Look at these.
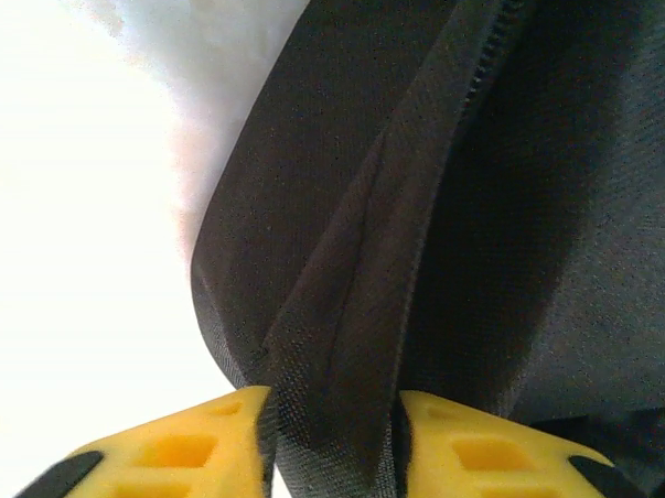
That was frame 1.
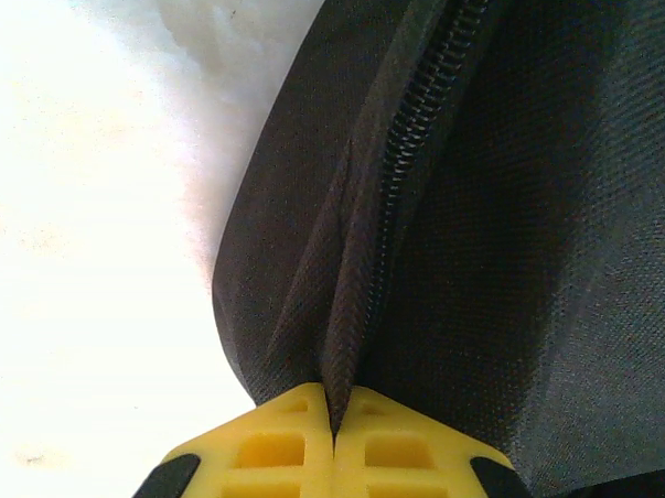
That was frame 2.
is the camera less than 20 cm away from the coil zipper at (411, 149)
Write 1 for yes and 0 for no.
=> 1
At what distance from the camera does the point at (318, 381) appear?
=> 9.7 cm
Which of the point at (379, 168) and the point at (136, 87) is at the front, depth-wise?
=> The point at (379, 168)
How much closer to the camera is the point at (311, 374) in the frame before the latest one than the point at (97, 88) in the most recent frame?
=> 5.2 cm
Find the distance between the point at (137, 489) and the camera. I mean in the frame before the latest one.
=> 5.9 cm
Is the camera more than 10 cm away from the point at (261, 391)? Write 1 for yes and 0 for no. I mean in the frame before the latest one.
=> 0
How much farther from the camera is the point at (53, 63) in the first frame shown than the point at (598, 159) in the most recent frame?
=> 4.7 cm
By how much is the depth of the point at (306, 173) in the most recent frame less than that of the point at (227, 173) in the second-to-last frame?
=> 2.8 cm
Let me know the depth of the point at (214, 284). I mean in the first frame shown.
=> 15.5 cm
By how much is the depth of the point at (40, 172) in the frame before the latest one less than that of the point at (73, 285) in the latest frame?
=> 2.2 cm
